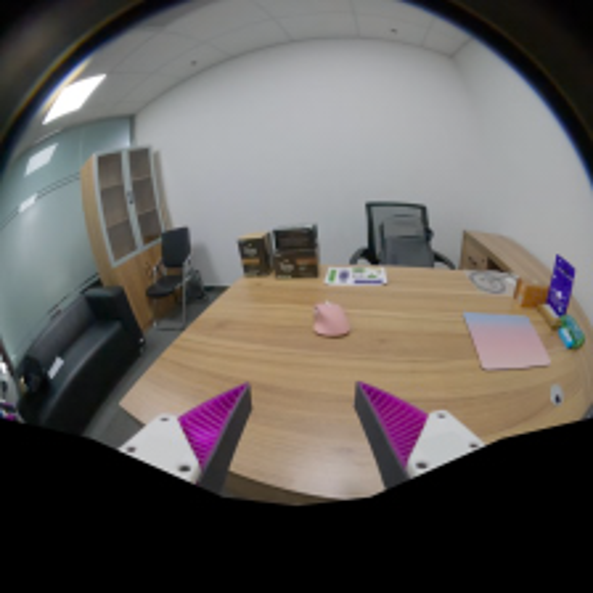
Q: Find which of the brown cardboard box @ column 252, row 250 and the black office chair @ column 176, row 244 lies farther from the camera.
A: black office chair
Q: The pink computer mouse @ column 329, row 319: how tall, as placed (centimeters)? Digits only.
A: 4.2
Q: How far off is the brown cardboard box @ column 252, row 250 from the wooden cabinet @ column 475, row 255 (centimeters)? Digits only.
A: 128.2
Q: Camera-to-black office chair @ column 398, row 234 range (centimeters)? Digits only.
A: 125.1
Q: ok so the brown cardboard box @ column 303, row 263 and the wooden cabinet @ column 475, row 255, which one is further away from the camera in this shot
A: wooden cabinet
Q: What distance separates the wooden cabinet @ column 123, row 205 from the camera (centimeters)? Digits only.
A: 159.7
